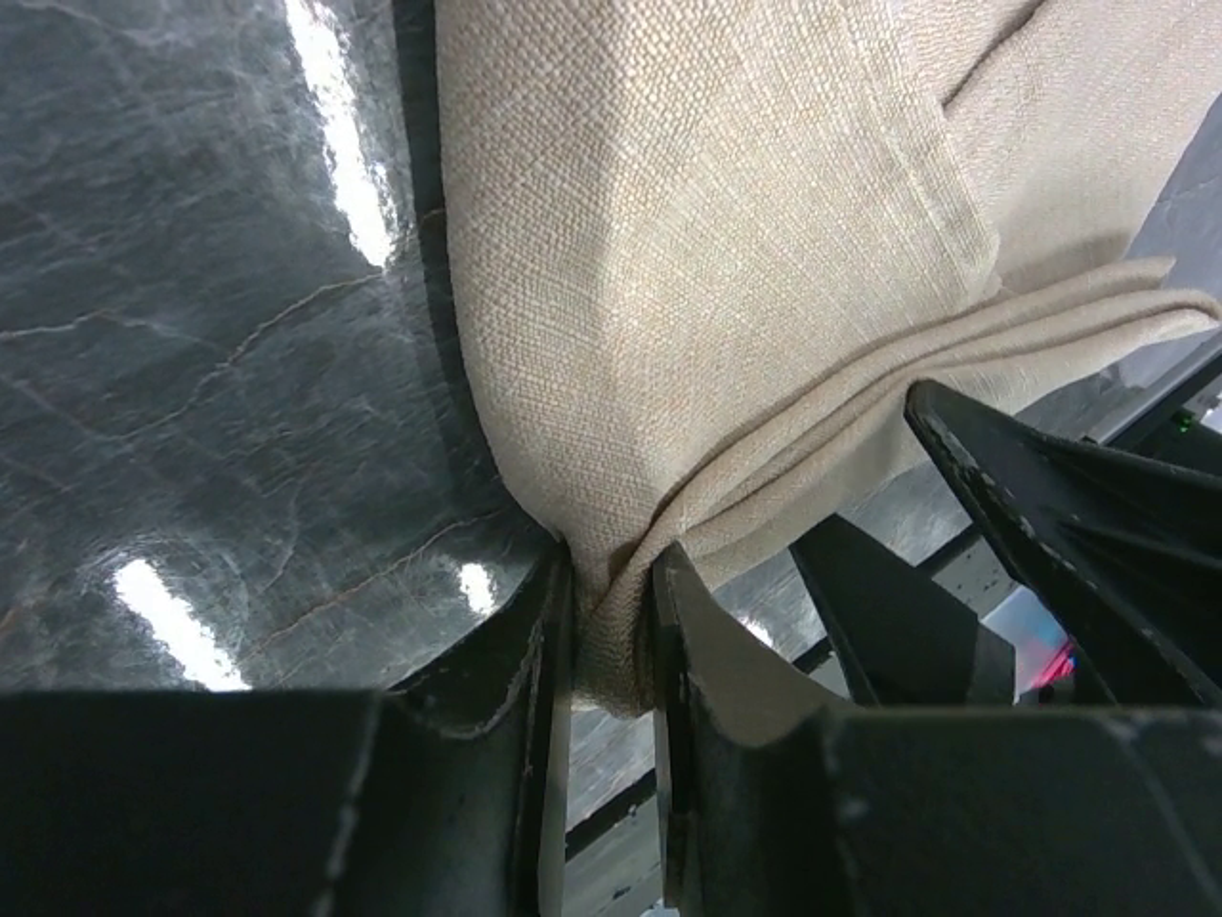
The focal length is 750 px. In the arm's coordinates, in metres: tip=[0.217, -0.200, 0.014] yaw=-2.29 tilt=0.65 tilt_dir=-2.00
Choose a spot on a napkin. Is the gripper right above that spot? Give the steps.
Napkin: at (726, 251)
Going straight down, the gripper lands at: (587, 528)
Gap right in the image ≈ 0.031 m
Gap up in the image ≈ 0.053 m
Image right, in the arm's axes = (cos(yaw), sin(yaw)) = (cos(-2.29), sin(-2.29)) = (-0.659, -0.752)
Image up, in the arm's axes = (-sin(yaw), cos(yaw)) = (0.752, -0.659)
Move = gap right × image right + gap up × image up = 0.031 × (-0.659, -0.752) + 0.053 × (0.752, -0.659) = (0.019, -0.058) m
Target = tip + move = (0.217, -0.200) + (0.019, -0.058) = (0.236, -0.258) m
Length of the move = √(0.019² + (-0.058)²) = 0.061 m
Lined up (within 0.02 m)? 0.061 ≥ 0.02, so no
